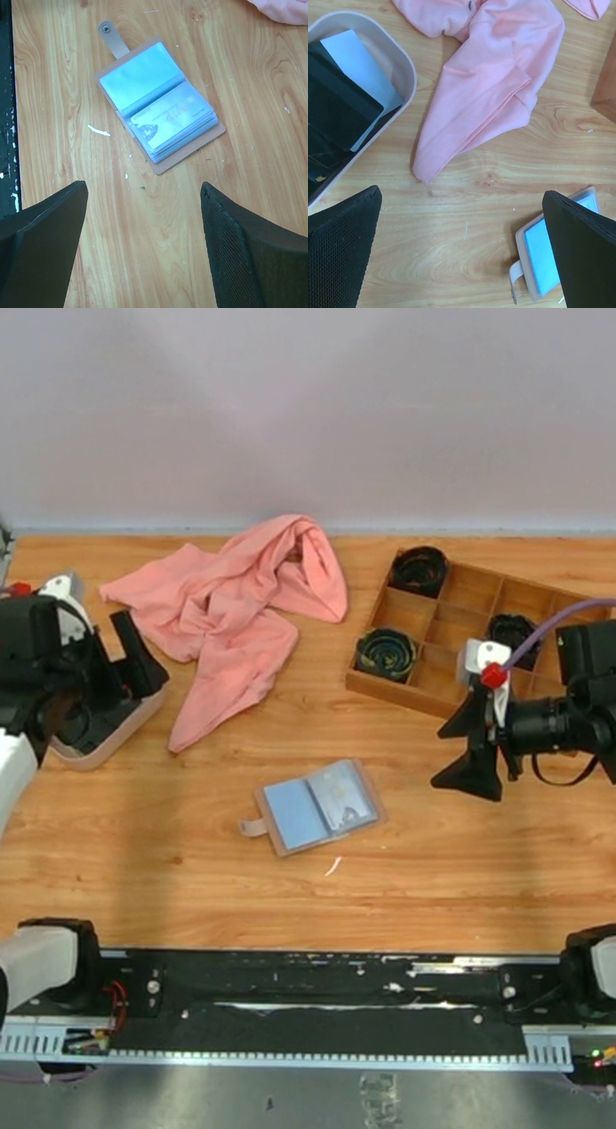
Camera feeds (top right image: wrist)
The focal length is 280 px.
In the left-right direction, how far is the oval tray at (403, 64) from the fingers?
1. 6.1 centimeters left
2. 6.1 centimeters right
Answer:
1
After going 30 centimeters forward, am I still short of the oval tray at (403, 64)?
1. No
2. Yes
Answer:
1
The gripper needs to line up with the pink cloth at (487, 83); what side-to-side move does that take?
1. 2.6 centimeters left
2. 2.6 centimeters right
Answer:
2
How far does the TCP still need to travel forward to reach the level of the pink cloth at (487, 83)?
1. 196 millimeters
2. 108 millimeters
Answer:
1
